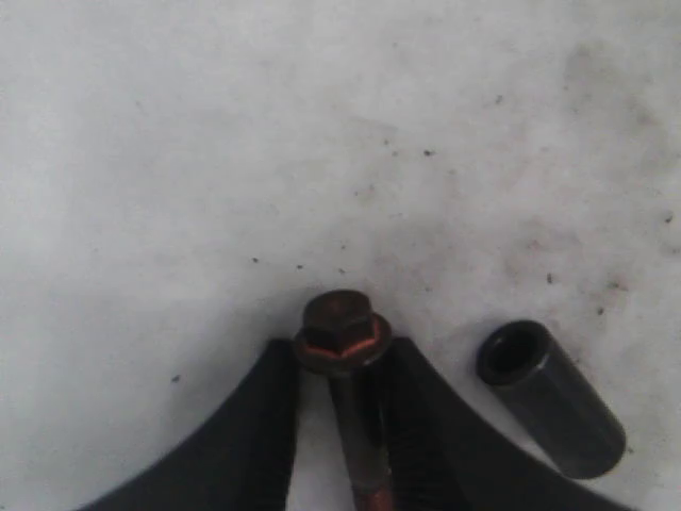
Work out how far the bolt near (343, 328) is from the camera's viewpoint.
About 10 cm from the camera.
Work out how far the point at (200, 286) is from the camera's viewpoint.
About 11 cm from the camera.
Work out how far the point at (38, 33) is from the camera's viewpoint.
About 9 cm from the camera.
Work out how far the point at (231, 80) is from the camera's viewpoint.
About 10 cm from the camera.
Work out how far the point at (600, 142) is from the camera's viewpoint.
About 11 cm from the camera.
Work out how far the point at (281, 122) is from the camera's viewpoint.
About 10 cm from the camera.
